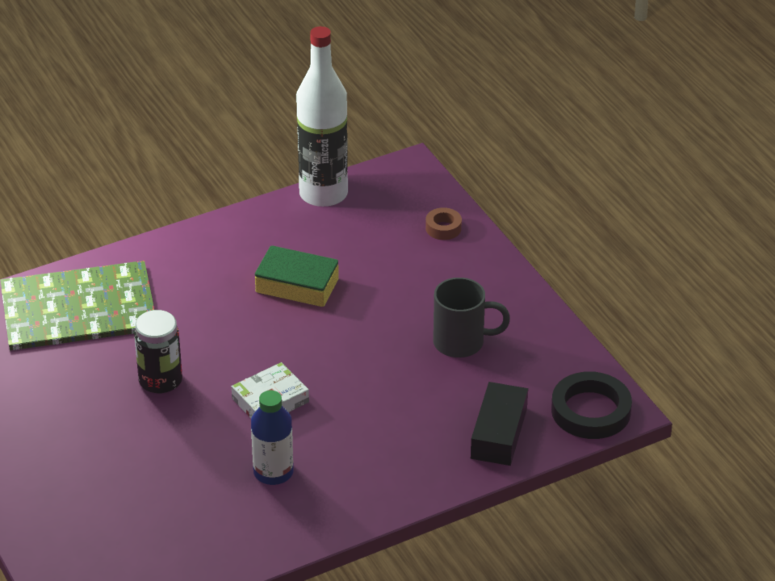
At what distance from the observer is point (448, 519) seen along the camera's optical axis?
310.0 centimetres

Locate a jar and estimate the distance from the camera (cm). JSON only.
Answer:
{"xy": [158, 352], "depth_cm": 319.6}

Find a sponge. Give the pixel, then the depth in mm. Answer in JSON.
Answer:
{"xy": [296, 276], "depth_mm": 3390}

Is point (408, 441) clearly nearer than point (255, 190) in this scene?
Yes

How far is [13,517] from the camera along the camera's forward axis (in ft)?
10.089

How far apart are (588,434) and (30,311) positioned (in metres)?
0.839

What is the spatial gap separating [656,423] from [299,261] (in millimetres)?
591

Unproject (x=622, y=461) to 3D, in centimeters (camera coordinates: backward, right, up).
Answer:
(-412.3, 42.1, -30.7)

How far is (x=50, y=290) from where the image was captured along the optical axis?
3.405 metres

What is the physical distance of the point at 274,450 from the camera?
3079mm

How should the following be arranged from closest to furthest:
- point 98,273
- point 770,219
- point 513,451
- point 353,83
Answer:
point 513,451, point 98,273, point 770,219, point 353,83

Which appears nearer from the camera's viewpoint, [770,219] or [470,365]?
[470,365]

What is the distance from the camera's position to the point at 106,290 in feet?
11.171

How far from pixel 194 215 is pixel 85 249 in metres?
0.236

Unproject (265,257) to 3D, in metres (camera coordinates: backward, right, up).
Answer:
(-3.422, -0.182, 0.049)

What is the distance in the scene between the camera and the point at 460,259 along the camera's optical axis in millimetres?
3478

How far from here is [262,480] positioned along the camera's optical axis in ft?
10.241

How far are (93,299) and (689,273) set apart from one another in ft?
4.990

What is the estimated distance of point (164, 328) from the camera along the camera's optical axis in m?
3.192
